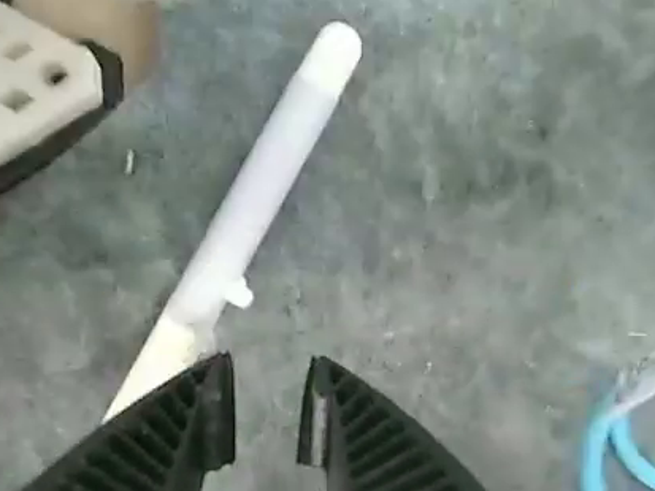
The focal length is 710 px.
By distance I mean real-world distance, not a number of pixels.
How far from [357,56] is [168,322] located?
7.9 centimetres

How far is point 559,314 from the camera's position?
0.188 metres

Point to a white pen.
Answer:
(252, 195)

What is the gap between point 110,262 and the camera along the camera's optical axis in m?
0.170

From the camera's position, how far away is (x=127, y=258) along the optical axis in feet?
0.559

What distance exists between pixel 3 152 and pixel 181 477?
0.277 ft

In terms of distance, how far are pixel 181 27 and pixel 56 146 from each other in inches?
1.61

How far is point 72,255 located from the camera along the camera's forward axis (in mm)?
168

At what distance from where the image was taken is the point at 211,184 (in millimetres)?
173

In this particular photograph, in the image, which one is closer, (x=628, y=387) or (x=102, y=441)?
(x=102, y=441)

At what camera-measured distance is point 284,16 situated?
175 mm

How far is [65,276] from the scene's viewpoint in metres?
0.168

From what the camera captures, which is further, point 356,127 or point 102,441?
point 356,127

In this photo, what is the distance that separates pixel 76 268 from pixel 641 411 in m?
0.150

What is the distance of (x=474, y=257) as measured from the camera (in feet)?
0.606

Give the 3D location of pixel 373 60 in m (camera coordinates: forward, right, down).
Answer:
(0.179, 0.011, -0.046)

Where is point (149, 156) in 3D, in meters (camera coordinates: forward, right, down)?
(0.171, -0.043, -0.022)
